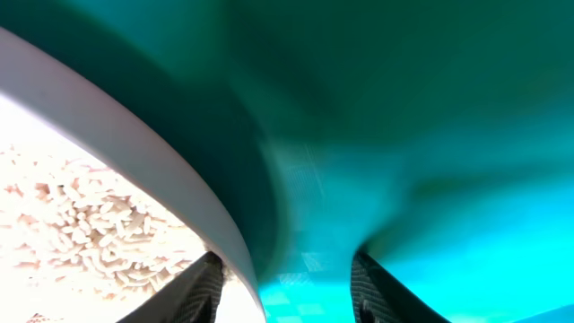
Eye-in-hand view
pixel (526,191) distance from viewpoint: 0.075 m.
more remote of pixel (341,205) and pixel (527,95): Pixel (341,205).
pixel (526,191) to pixel (341,205) straight line: 0.048 m.
nearer of pixel (322,124) and pixel (364,259): Pixel (322,124).
